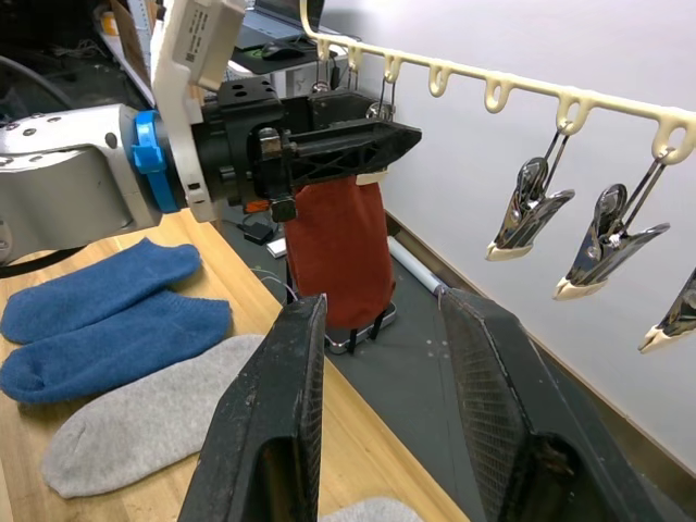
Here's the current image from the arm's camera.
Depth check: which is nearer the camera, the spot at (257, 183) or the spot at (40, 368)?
The spot at (257, 183).
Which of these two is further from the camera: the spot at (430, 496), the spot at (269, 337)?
The spot at (430, 496).
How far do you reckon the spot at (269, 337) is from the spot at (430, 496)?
284 mm.
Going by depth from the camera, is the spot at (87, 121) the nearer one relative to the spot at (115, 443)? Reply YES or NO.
YES.
